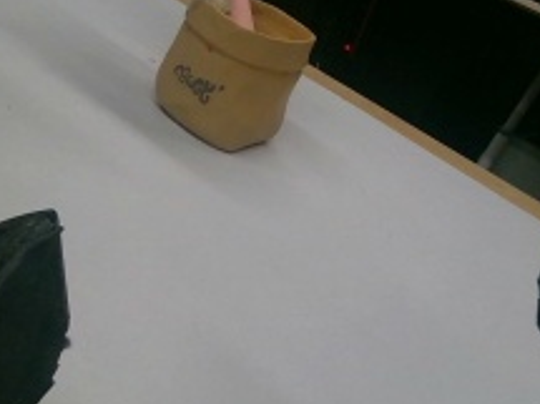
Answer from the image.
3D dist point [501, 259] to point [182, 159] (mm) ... 209
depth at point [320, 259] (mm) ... 279
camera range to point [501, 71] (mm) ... 1586
